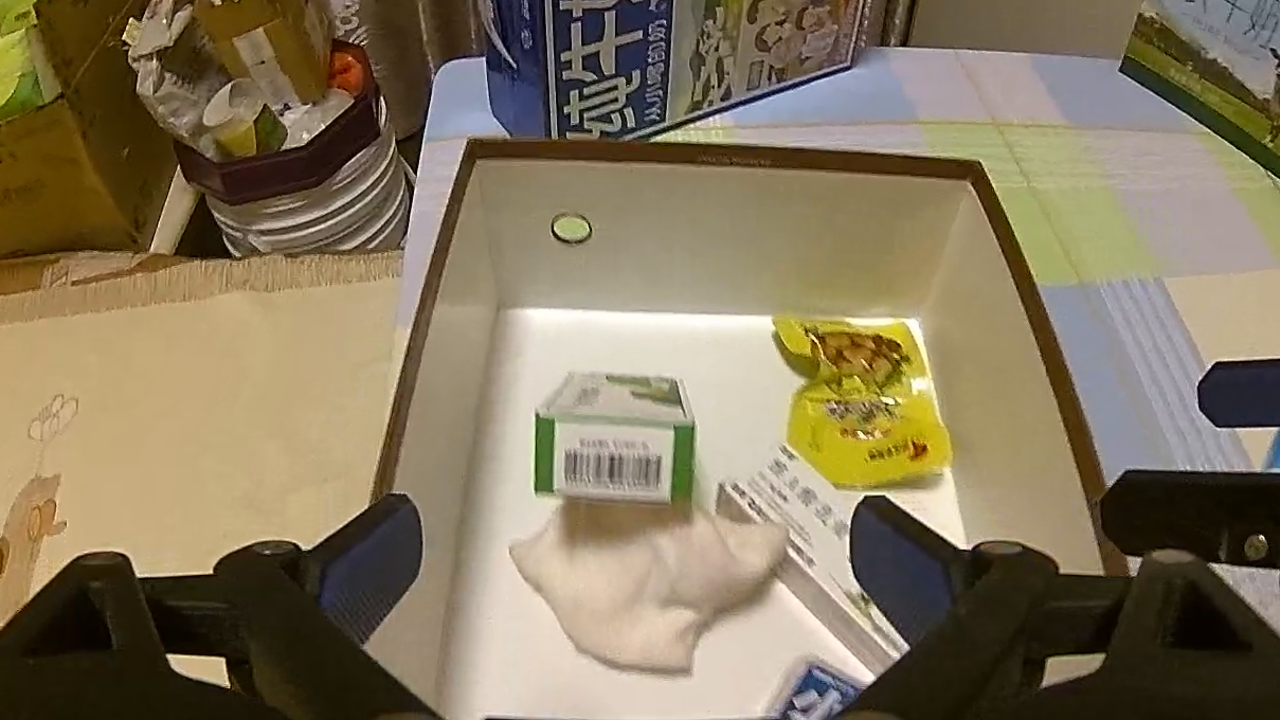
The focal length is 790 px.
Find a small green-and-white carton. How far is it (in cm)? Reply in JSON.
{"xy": [617, 438], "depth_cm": 26.5}
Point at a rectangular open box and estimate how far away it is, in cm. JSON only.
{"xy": [721, 158], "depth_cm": 34.7}
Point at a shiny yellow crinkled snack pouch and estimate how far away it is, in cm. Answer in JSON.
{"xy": [859, 412], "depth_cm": 37.3}
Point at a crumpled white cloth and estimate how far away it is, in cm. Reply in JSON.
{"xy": [647, 592], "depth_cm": 29.2}
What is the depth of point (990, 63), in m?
0.624
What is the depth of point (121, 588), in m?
0.073
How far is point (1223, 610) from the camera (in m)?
0.067
